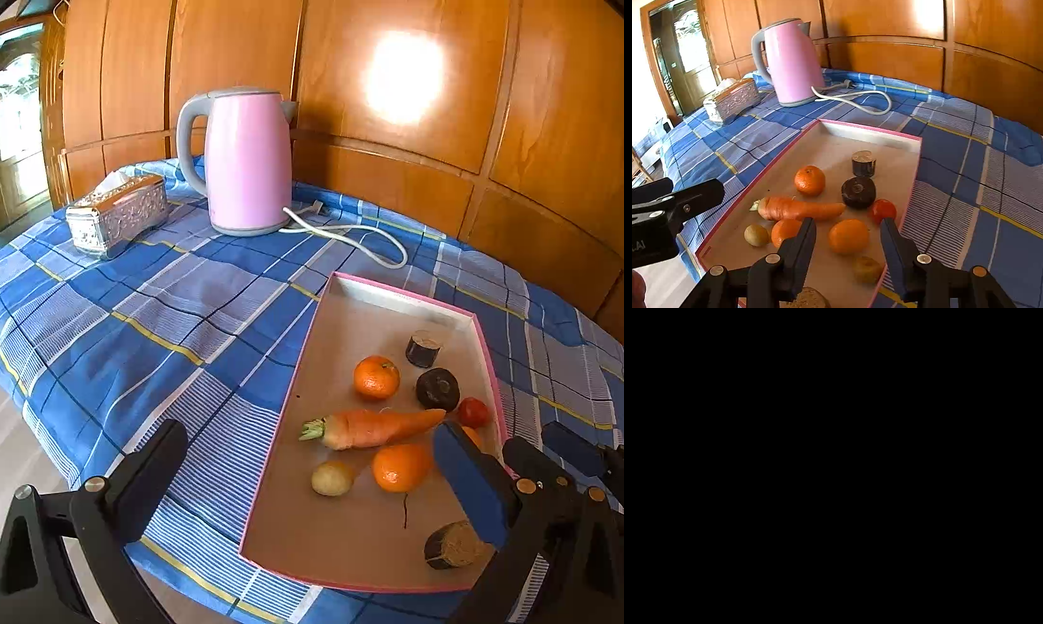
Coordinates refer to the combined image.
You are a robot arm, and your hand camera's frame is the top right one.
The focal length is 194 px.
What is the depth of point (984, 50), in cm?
30.0
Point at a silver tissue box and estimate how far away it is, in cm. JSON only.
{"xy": [732, 100], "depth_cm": 49.1}
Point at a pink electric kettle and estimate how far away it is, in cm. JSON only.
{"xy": [789, 61], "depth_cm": 41.8}
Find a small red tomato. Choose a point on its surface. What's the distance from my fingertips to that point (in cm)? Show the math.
Where the fingertips would meet: at (849, 223), depth ≈ 12.9 cm
Small red tomato: at (883, 211), depth ≈ 19.9 cm
Ahead = object depth − fingertip depth = 19.9 − 12.9 = 7.0 cm
Right of the fingertips ≈ 3.7 cm
Down from the fingertips ≈ 0.7 cm
Distance = √(ahead² + right² + down²) = √(7.0² + 3.7² + 0.7²) = 7.9 cm
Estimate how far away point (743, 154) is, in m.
0.342
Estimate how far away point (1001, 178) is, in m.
0.239
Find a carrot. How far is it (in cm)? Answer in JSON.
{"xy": [799, 209], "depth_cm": 20.5}
